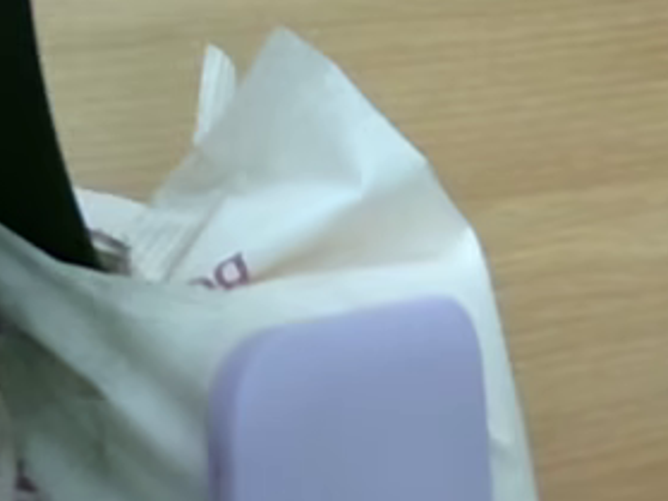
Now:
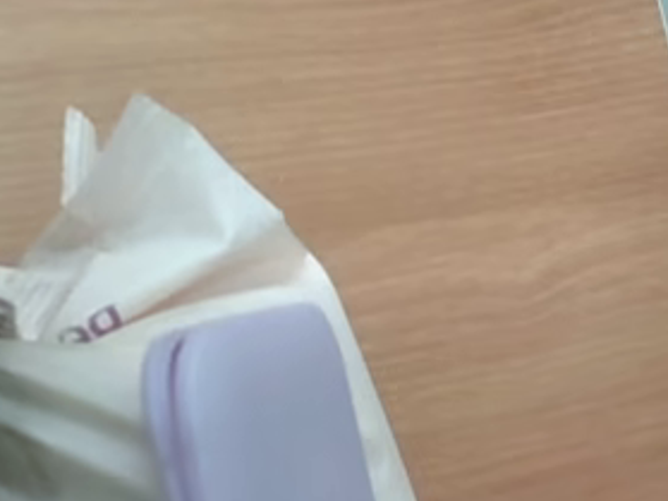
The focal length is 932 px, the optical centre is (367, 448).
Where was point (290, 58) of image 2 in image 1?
[413, 22]
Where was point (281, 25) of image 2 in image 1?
out of view
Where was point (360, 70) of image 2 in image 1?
[484, 34]
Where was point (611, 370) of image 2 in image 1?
out of view
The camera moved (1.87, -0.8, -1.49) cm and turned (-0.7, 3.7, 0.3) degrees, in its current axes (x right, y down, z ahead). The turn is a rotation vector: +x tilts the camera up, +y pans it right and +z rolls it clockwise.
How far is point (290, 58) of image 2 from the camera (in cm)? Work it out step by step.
Match in image 1: (413, 22)
Lens distortion: small
Without the rotation = (413, 22) rotated by (0.7, -3.7, -0.3) degrees = (351, 9)
Parallax in x = 351 - 290 = 61 px
Pixels from centre = 351 - 367 = -16 px
Depth = (focal length × move right - pixels from centre × move ahead) / parallax = (932 × 1.87 - (-16) × (-1.49)) / 61 = (1742.84 - 23.84) / 61 = 1719 / 61 = 28.2 cm
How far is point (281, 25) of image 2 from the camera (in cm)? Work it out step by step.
Match in image 1: out of view, so can't triangulate
Depth ≈ 28.2 cm
